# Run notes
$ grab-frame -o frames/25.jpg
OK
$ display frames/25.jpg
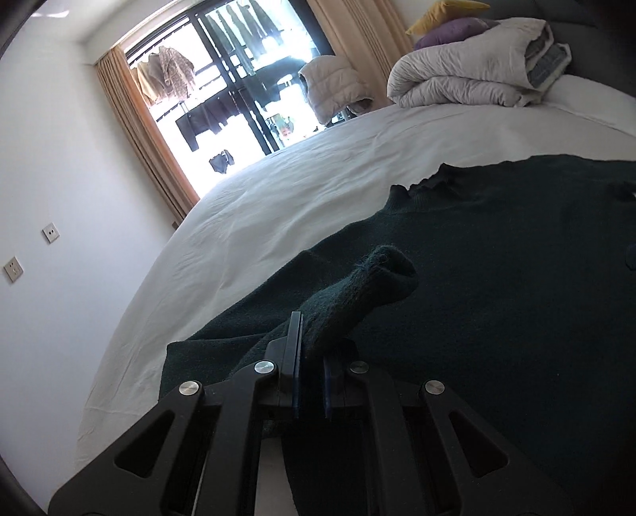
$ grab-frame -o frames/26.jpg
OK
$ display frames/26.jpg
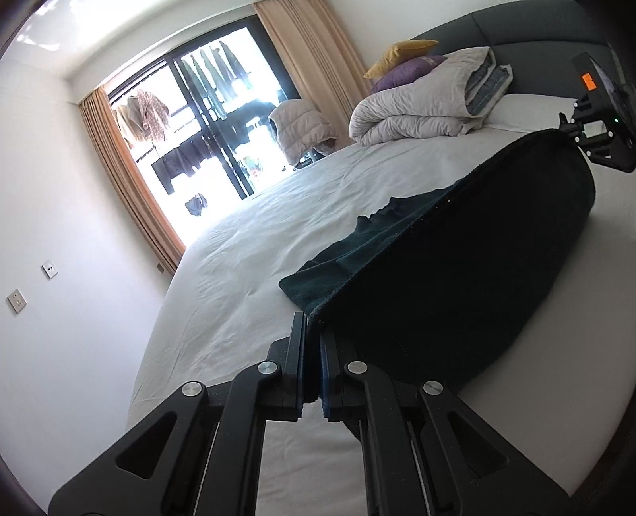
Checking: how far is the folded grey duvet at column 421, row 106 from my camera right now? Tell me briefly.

Maybe 886 mm.

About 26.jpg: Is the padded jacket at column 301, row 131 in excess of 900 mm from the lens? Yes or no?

Yes

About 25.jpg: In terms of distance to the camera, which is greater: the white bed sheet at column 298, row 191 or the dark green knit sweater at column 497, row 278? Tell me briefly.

The white bed sheet.

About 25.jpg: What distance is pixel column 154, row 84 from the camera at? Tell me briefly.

I'd say 1815 mm.

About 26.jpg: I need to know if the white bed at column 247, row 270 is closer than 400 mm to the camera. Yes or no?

No

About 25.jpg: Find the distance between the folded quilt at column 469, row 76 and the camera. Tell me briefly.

The depth is 563 mm.

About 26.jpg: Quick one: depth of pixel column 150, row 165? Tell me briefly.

I'd estimate 2900 mm.

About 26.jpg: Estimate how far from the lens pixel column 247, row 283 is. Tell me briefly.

I'd say 532 mm.

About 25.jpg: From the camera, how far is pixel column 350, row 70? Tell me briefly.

1564 mm, roughly.

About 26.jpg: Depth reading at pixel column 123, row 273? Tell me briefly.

About 1397 mm from the camera.

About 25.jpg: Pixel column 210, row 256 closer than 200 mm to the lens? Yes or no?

No

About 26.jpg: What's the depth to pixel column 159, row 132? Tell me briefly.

The depth is 2208 mm.

